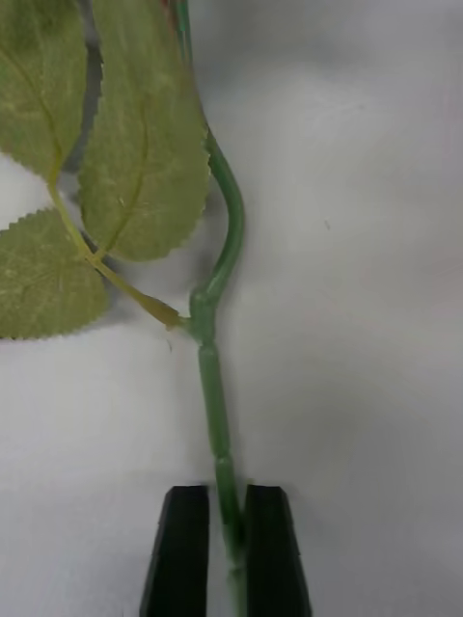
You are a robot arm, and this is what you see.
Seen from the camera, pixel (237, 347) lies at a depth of 11 cm.
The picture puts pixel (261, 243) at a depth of 10 cm.
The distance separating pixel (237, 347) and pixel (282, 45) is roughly 8 cm.
